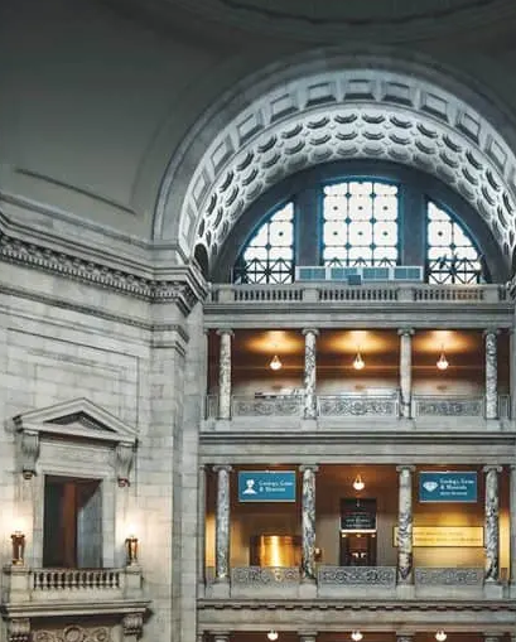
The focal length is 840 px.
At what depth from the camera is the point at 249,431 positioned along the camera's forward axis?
2423cm

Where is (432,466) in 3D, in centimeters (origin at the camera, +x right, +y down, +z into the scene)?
(509, 423, 2391)

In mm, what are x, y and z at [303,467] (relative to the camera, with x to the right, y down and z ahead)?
(1310, 4249, 24089)

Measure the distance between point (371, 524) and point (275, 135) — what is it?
12.6 metres

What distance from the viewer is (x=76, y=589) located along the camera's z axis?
806 inches

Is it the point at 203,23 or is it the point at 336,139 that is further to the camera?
the point at 336,139

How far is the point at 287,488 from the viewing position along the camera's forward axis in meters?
23.7

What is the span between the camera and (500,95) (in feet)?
76.3

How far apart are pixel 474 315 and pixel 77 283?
11141 mm

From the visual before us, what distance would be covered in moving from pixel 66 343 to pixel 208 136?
695 centimetres

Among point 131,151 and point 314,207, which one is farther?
point 314,207

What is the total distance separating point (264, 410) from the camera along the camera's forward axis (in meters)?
25.1

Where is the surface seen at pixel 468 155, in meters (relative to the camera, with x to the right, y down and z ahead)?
(6.37, -4.94, 25.60)

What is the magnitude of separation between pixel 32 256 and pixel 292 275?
9613 mm

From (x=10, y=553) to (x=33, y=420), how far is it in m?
3.14

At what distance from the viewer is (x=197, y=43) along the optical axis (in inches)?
929

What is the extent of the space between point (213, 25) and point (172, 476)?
11.9m

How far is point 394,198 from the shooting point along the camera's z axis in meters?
29.0

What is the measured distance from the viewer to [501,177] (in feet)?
80.8

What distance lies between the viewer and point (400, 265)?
28.1 m
